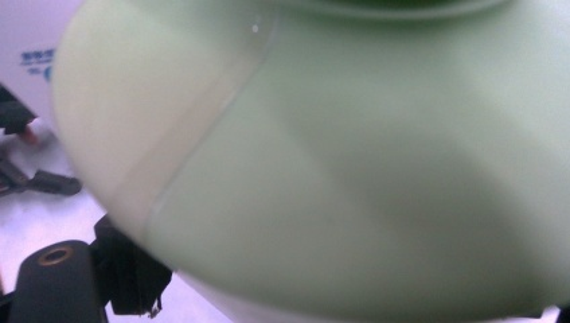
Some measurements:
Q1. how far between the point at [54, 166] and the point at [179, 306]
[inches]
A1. About 8.4 in

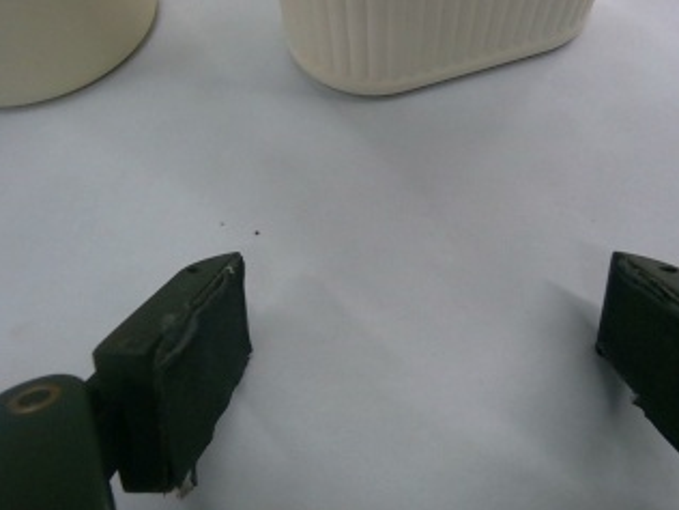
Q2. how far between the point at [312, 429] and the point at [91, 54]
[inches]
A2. About 4.7 in

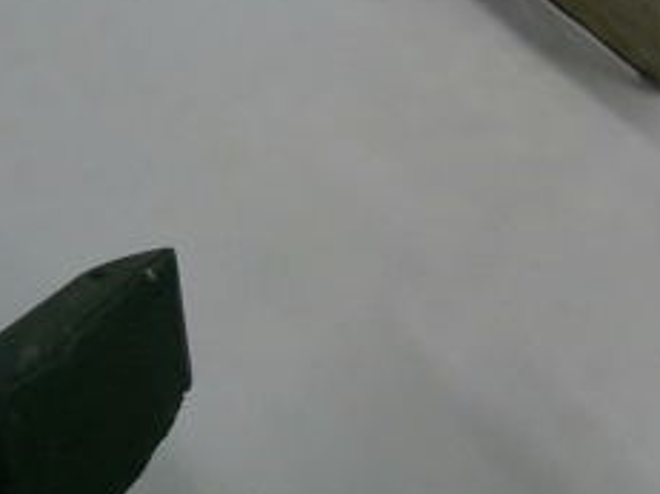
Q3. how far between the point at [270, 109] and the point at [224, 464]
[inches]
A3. About 4.3 in

